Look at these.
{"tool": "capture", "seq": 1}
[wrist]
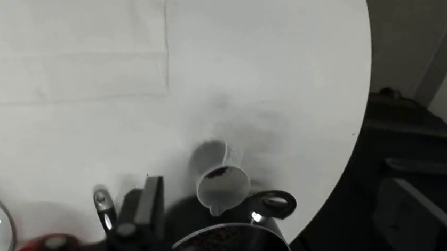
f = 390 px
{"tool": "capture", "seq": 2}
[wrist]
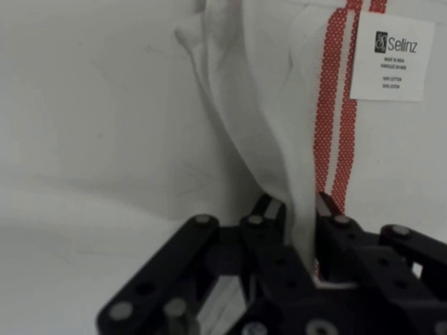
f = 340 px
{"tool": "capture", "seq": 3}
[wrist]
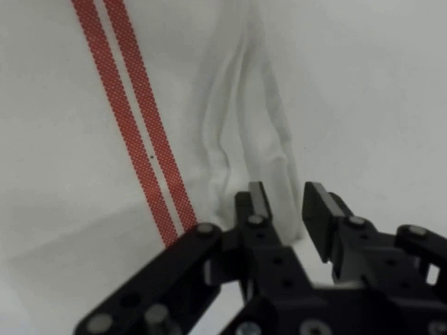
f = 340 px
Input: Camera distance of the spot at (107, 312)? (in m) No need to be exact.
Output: approximately 0.08 meters
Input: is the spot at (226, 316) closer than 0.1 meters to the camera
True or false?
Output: false
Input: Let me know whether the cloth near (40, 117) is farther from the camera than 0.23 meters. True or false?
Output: false
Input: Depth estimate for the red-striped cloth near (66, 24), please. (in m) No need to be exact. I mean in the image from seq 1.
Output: approximately 0.50 meters
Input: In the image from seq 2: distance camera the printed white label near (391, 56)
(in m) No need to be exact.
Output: approximately 0.18 meters
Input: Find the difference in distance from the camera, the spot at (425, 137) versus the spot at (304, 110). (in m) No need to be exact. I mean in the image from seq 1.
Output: approximately 0.63 meters
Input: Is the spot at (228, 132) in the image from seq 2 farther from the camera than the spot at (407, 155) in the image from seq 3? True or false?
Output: false
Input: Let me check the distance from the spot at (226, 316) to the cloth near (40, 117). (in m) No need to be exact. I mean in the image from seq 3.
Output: approximately 0.19 meters
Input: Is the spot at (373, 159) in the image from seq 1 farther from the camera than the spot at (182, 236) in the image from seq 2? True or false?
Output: true
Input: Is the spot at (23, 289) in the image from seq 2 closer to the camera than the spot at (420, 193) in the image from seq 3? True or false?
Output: true
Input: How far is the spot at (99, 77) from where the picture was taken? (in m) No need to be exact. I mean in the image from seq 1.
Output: approximately 0.54 meters
